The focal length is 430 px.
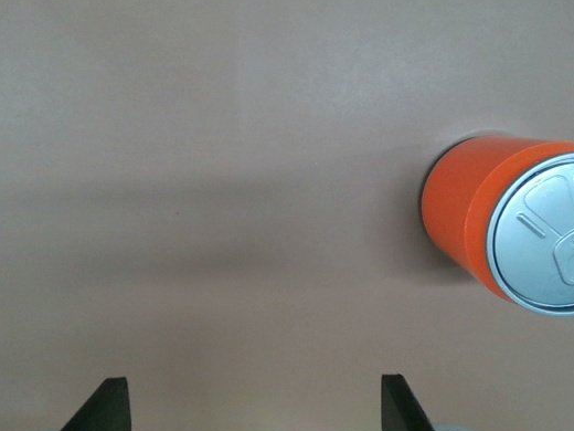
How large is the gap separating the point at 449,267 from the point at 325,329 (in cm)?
21.0

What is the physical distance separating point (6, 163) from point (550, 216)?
27.70 inches

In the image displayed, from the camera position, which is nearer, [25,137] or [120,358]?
[25,137]

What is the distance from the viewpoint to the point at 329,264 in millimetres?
637

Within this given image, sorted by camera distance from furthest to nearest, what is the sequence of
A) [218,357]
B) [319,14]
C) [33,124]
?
[218,357] → [33,124] → [319,14]

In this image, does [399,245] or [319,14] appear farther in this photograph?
[399,245]

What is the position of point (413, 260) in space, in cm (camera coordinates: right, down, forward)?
(18.7, 6.6, 63.1)

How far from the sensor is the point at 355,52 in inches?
22.56

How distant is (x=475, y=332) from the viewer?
25.64 inches

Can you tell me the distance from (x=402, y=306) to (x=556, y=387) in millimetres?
285

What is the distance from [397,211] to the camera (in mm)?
616

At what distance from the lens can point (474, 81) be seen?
0.57 meters

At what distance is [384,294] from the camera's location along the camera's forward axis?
0.64 metres

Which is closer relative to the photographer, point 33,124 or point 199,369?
point 33,124

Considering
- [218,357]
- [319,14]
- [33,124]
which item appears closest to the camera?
[319,14]

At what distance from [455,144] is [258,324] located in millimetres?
391

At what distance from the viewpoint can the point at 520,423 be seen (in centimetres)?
68.0

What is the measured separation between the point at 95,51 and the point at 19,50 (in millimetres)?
107

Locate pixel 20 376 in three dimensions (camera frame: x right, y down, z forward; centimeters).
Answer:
(-44.6, 26.9, 69.8)

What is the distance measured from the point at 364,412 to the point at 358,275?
0.782 feet

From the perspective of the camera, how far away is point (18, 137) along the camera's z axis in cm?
61.3

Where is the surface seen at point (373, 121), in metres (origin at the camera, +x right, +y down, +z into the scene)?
(0.119, -0.130, 0.591)

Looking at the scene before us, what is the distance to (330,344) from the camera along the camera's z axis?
2.182 feet
